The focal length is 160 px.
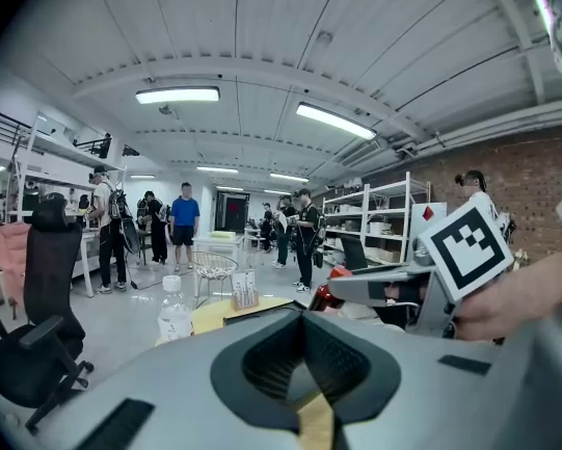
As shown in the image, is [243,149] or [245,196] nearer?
[243,149]

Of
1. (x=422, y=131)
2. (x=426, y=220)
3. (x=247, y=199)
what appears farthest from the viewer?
(x=247, y=199)

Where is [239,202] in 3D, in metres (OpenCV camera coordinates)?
(-1.427, -0.786, 5.363)

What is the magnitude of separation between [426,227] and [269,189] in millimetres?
4546

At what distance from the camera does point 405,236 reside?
6.031ft

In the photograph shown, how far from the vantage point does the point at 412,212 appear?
1744 mm

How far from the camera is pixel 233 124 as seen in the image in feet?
9.131

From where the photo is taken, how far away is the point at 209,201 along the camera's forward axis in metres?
5.172

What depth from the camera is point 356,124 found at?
70.39 inches

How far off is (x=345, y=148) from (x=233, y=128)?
2406 mm

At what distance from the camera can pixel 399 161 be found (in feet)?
8.581

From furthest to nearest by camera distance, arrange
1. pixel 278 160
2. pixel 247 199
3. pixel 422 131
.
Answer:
1. pixel 247 199
2. pixel 278 160
3. pixel 422 131

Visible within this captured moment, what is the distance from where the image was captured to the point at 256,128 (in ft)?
9.576

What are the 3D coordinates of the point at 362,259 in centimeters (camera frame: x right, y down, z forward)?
(87.5, 37.0, 153.4)

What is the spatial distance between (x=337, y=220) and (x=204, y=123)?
163.21 inches

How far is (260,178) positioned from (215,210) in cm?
186.3

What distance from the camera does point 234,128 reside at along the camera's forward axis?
293.3 centimetres

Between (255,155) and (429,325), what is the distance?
183.68 inches

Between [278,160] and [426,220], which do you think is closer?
[426,220]

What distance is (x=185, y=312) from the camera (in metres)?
0.233

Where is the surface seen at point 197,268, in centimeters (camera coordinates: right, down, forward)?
(-95.8, 48.5, 167.9)

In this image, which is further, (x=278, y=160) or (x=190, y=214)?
(x=278, y=160)

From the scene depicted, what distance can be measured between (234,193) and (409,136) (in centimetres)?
504.6
